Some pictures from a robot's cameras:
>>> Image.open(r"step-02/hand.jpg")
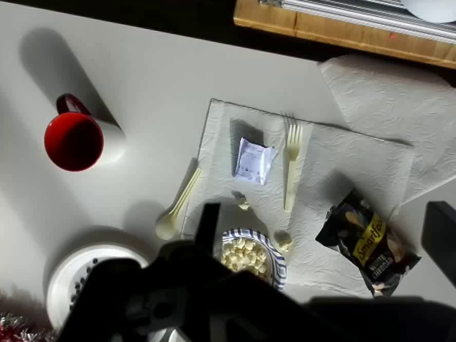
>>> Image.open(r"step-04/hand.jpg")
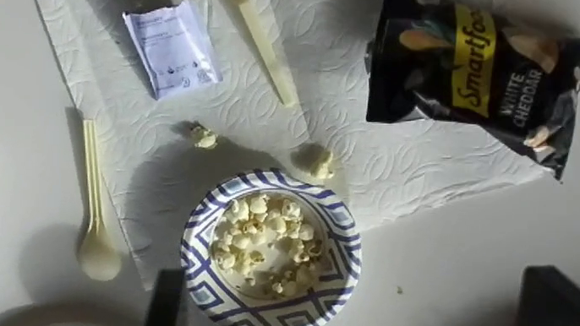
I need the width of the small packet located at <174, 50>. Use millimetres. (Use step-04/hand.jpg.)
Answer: Around 58 millimetres across.
